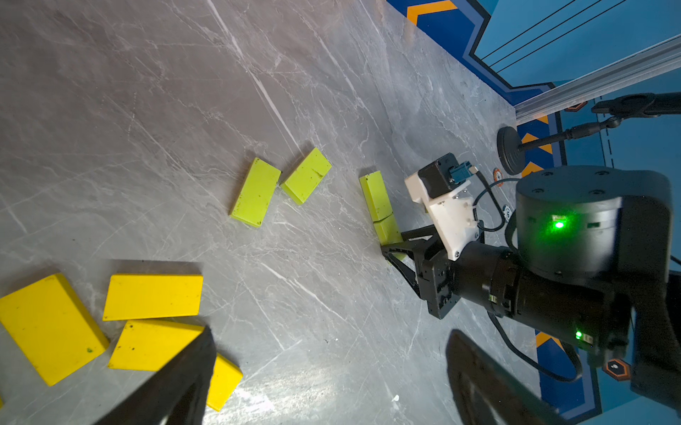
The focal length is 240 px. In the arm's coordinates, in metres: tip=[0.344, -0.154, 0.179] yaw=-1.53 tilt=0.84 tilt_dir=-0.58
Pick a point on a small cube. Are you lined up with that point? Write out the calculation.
Small cube: pixel (228, 375)
Going straight down, the gripper lands at: (240, 292)
Gap right in the image ≈ -0.009 m
Gap up in the image ≈ -0.062 m
Image right, in the arm's axes = (cos(yaw), sin(yaw)) = (cos(-1.53), sin(-1.53)) = (0.041, -0.999)
Image up, in the arm's axes = (-sin(yaw), cos(yaw)) = (0.999, 0.041)
Move = gap right × image right + gap up × image up = -0.009 × (0.041, -0.999) + (-0.062) × (0.999, 0.041) = (-0.062, 0.006) m
Goal = tip + move = (0.344, -0.154) + (-0.062, 0.006) = (0.282, -0.148) m
Distance to move = √((-0.062)² + 0.006²) = 0.062 m
Lined up (within 0.02 m)? 0.062 ≥ 0.02, so no
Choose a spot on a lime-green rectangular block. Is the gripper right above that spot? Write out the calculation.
Lime-green rectangular block: pixel (372, 183)
Going straight down, the gripper lands at: (240, 292)
Gap right in the image ≈ 0.157 m
Gap up in the image ≈ 0.122 m
Image right, in the arm's axes = (cos(yaw), sin(yaw)) = (cos(-1.53), sin(-1.53)) = (0.041, -0.999)
Image up, in the arm's axes = (-sin(yaw), cos(yaw)) = (0.999, 0.041)
Move = gap right × image right + gap up × image up = 0.157 × (0.041, -0.999) + 0.122 × (0.999, 0.041) = (0.128, -0.152) m
Goal = tip + move = (0.344, -0.154) + (0.128, -0.152) = (0.472, -0.306) m
Distance to move = √(0.128² + (-0.152)²) = 0.199 m
Lined up (within 0.02 m)? 0.199 ≥ 0.02, so no
